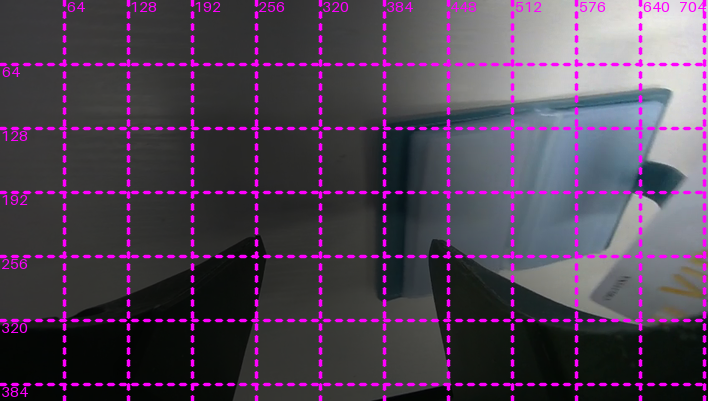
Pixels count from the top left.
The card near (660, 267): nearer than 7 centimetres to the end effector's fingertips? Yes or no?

No

